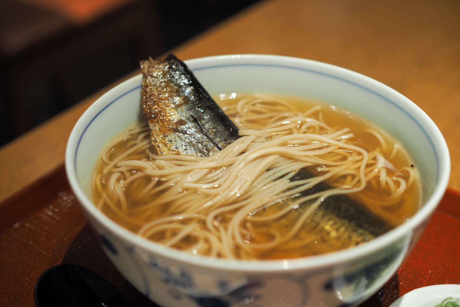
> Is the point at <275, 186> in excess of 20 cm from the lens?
Yes
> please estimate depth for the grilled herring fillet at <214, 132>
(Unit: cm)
The camera is 27.9 cm from the grilled herring fillet at <214, 132>.
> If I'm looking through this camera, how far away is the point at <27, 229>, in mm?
Looks like 275 mm.
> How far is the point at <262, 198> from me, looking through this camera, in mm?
It's about 253 mm away.
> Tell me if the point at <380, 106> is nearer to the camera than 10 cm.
No
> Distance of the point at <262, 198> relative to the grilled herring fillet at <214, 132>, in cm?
4.4 cm
